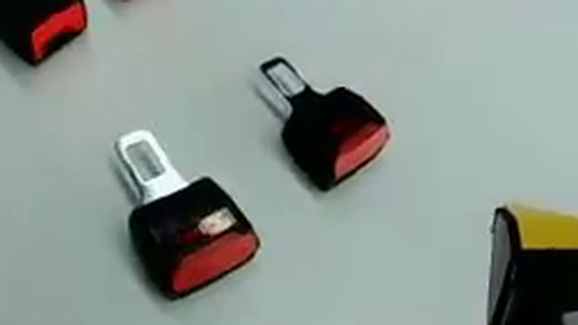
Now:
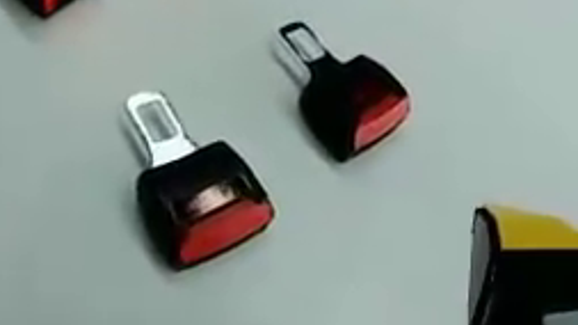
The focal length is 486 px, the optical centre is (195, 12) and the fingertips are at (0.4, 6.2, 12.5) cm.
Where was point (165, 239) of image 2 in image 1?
[158, 270]
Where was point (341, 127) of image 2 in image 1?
[322, 157]
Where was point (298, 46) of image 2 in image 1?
[278, 82]
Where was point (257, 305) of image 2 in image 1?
out of view
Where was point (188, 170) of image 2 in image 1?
[177, 206]
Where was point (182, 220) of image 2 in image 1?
[173, 252]
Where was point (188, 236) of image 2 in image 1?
[179, 268]
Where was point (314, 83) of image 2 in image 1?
[295, 116]
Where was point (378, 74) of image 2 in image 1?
[356, 104]
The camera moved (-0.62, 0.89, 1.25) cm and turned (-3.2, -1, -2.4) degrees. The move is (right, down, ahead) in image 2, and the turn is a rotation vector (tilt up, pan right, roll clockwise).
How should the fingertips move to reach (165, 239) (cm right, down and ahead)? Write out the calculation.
In image 1: (158, 270)
Lens distortion: too large to triangulate
Estimated depth ≈ 20.4 cm
Right of the camera ≈ -1.4 cm
Down from the camera ≈ 10.3 cm
From the fingertips = (right, down, depth) − fingertips = (-1.4, 10.3, 20.4) − (0.4, 6.2, 12.5) = (-1.8, 4.1, 7.9) cm
Between the fingers? no
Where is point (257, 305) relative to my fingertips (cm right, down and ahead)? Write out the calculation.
In image 1: out of view, so can't triangulate
Estimated depth ≈ 20.0 cm
Right of the camera ≈ 2.9 cm
Down from the camera ≈ 14.0 cm
From the fingertips = (right, down, depth) − fingertips = (2.9, 14.0, 20.0) − (0.4, 6.2, 12.5) = (2.5, 7.8, 7.5) cm
Between the fingers? no
